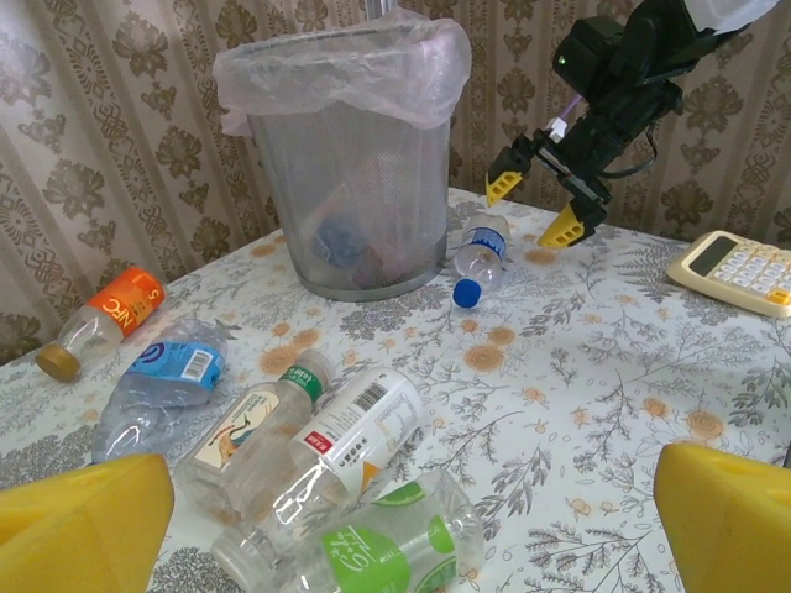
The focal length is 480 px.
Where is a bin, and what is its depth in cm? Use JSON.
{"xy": [344, 110], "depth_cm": 44.1}
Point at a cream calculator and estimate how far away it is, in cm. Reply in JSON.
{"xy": [743, 272], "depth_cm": 53.7}
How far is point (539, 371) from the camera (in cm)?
47.6
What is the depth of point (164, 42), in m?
0.609
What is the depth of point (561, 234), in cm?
55.9
